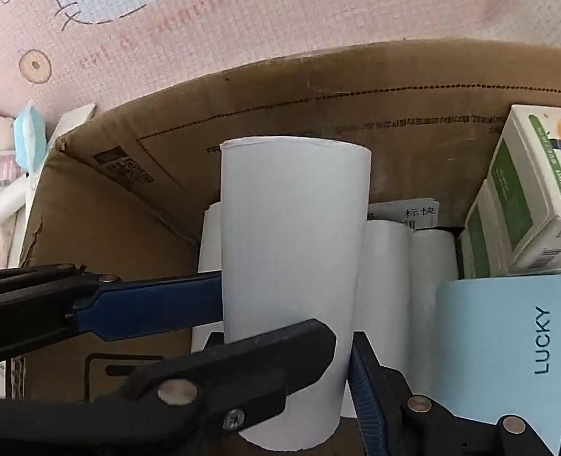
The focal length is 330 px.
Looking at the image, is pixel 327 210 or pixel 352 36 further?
pixel 352 36

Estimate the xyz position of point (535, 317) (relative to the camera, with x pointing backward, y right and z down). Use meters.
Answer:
(-0.094, 0.095, 0.031)

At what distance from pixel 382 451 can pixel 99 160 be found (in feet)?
0.526

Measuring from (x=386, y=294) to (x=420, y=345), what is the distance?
36mm

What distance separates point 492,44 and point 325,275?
0.306 ft

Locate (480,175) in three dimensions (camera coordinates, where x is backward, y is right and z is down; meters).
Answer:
(-0.134, 0.093, -0.026)

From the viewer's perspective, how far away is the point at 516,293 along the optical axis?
0.328ft

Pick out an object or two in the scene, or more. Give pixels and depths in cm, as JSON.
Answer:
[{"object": "cardboard box", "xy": [185, 110], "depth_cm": 11.6}]

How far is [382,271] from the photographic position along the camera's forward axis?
164 millimetres

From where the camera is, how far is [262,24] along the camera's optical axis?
33.2cm

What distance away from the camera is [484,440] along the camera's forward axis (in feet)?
0.202

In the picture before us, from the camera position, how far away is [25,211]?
419 millimetres

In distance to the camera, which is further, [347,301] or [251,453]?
[251,453]

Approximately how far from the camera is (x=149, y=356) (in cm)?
16.7

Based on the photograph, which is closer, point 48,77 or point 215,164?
point 215,164

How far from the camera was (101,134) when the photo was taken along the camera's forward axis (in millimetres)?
126

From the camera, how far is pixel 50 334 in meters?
0.085

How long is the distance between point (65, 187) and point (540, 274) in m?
0.215
